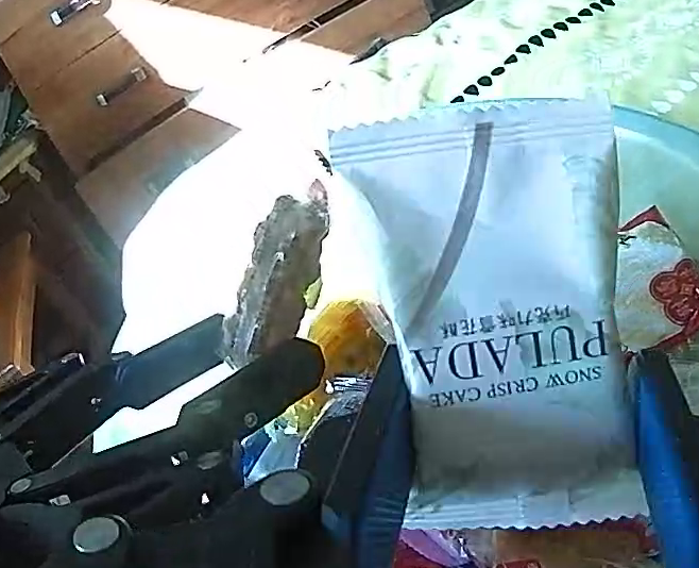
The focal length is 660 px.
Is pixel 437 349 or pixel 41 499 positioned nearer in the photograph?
pixel 437 349

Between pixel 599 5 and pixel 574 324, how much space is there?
2.109ft

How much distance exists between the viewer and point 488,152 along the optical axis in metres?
0.096

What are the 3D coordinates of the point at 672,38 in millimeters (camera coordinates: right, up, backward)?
(302, 233, -533)

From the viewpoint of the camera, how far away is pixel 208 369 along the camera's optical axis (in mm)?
240

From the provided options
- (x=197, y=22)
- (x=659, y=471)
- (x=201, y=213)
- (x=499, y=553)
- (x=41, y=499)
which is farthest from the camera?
(x=197, y=22)

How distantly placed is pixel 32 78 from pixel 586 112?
117.6 cm

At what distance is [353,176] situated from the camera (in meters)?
0.102

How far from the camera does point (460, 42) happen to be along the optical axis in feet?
2.192

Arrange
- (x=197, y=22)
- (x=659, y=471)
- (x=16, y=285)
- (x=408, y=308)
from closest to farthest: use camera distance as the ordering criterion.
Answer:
(x=659, y=471), (x=408, y=308), (x=16, y=285), (x=197, y=22)

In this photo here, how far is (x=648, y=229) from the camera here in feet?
1.028

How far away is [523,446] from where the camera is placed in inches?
4.27

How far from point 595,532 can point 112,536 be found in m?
0.193

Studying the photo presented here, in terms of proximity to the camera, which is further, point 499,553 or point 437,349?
point 499,553

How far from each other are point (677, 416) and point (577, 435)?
0.84 inches

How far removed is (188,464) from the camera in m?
0.166

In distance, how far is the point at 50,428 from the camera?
0.202 m

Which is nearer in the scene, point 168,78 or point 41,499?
point 41,499

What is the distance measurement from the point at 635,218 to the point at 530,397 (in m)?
0.260

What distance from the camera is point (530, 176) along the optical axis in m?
0.095

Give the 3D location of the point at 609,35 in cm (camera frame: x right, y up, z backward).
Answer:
(25.3, 24.8, -57.9)

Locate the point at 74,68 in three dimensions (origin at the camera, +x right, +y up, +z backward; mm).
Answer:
(-515, 357, -1061)

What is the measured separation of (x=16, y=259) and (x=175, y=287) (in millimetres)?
593
